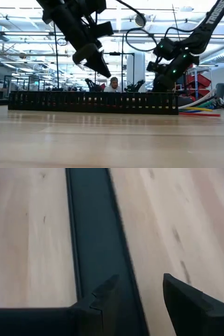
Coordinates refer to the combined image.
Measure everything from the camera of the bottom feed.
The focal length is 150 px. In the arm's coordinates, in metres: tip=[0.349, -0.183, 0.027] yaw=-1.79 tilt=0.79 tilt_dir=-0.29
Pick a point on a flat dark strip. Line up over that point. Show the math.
Flat dark strip: at (95, 238)
Going straight down, the gripper lands at: (136, 288)
Gap right in the image ≈ -0.041 m
Gap up in the image ≈ 0.050 m
Image right, in the arm's axes = (cos(yaw), sin(yaw)) = (cos(-1.79), sin(-1.79)) = (-0.217, -0.976)
Image up, in the arm's axes = (-sin(yaw), cos(yaw)) = (0.976, -0.217)
Move = gap right × image right + gap up × image up = -0.041 × (-0.217, -0.976) + 0.050 × (0.976, -0.217) = (0.058, 0.029) m
New position = tip + move = (0.349, -0.183) + (0.058, 0.029) = (0.407, -0.154) m
Length of the move = √(0.058² + 0.029²) = 0.065 m
Lined up before the move (within 0.02 m)? 0.065 ≥ 0.02, so no
